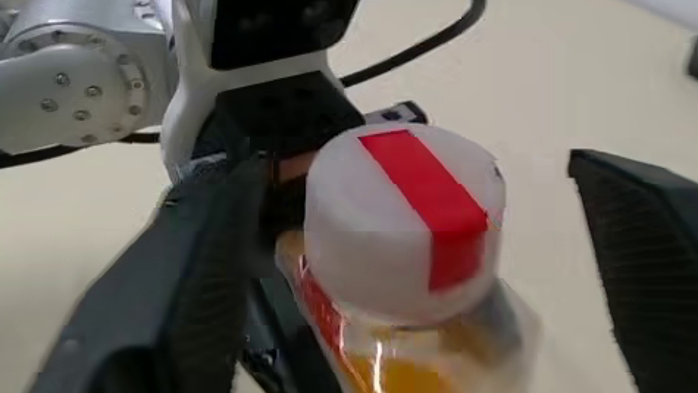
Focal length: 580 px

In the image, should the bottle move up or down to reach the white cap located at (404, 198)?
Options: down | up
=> up
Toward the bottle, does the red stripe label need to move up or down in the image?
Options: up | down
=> down
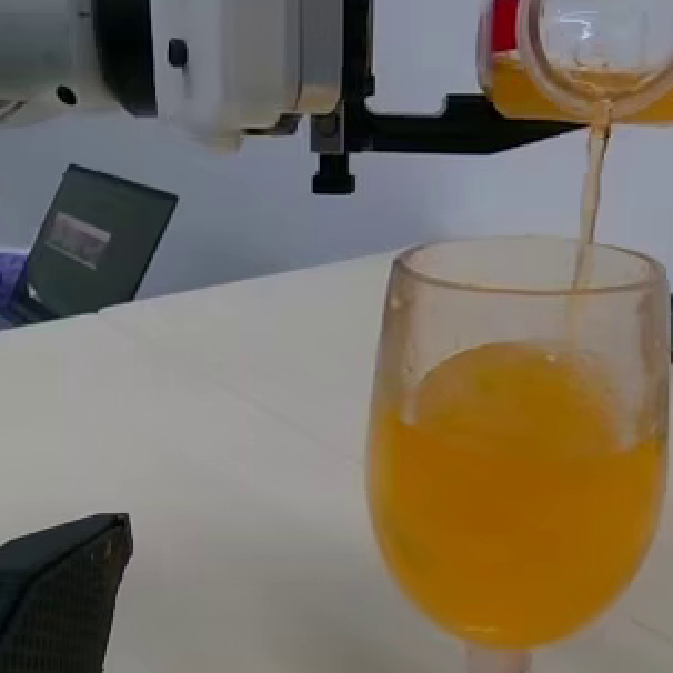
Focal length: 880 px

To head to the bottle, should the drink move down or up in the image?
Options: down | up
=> up
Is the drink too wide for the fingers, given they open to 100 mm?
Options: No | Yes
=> No
